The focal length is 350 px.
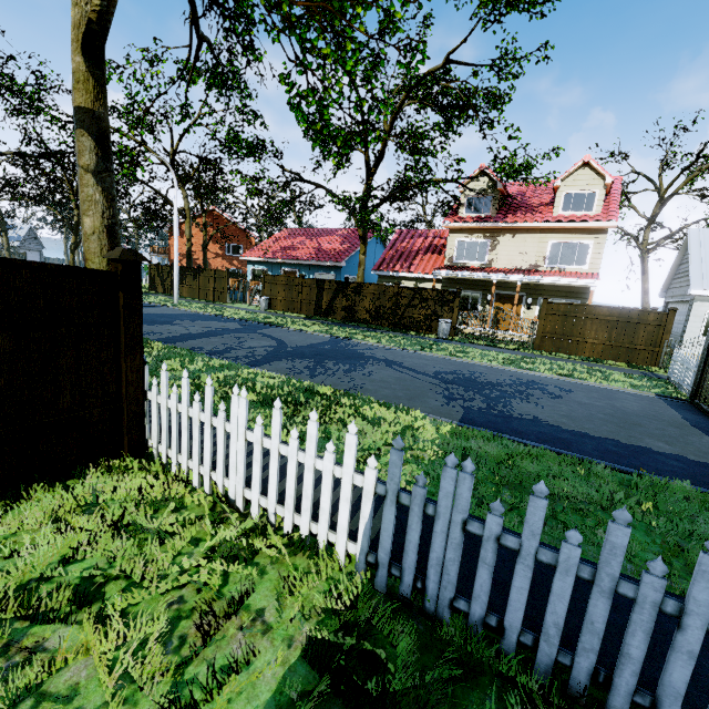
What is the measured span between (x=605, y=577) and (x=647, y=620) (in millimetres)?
251

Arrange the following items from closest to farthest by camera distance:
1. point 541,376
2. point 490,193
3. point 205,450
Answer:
point 205,450 < point 541,376 < point 490,193

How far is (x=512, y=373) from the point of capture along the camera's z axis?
460 inches

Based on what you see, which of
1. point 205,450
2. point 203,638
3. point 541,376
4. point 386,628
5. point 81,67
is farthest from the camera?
point 541,376

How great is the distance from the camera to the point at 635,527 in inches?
150

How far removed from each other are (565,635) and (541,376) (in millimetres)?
10680

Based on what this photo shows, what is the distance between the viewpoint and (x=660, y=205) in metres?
28.5

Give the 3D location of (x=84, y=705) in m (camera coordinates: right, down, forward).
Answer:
(-1.33, 1.73, 1.75)

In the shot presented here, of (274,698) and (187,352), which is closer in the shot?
(274,698)

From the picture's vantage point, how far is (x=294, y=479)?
9.79ft

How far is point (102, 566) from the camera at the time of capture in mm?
2582

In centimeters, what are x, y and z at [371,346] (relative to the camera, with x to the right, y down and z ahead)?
(71, -34, 1461)

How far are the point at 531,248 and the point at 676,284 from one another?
8.66 meters

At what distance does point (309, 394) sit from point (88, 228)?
755 centimetres

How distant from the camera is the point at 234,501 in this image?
3.43 metres

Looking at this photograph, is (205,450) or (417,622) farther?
(205,450)

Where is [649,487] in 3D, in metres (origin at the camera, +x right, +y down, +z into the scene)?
(3.75, 1.70, 4.50)

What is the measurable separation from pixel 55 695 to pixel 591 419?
8866 millimetres

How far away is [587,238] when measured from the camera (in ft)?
59.3

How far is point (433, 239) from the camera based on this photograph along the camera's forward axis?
25.2 metres

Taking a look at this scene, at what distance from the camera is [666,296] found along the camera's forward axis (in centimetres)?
2139

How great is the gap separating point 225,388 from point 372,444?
3388 mm

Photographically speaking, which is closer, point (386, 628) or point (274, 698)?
point (274, 698)
